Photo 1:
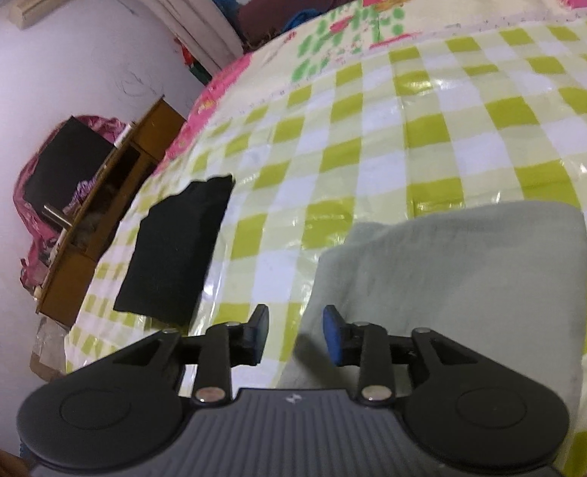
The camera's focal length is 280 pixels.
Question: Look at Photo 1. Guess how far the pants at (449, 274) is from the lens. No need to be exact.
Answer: Estimated at 6 inches.

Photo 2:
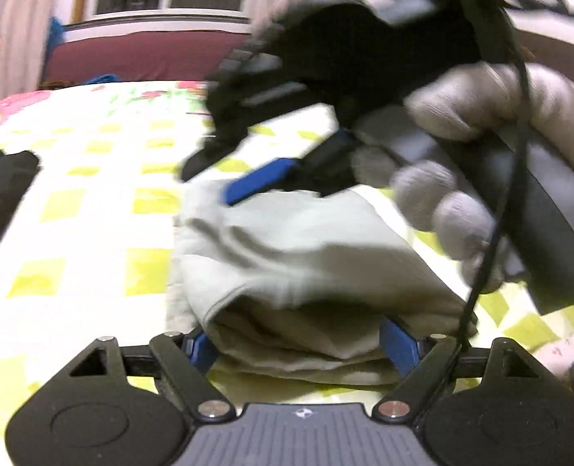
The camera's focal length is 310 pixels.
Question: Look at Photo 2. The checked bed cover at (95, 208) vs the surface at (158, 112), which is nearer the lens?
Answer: Going with the checked bed cover at (95, 208).

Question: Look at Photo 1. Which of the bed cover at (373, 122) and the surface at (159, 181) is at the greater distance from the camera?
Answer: The surface at (159, 181) is deeper.

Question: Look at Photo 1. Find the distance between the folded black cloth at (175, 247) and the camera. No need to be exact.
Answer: 15 inches.

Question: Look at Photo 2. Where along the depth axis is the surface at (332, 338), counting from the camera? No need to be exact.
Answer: It's 7 inches away.

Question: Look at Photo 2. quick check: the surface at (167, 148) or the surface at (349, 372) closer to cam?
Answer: The nearer one is the surface at (349, 372).

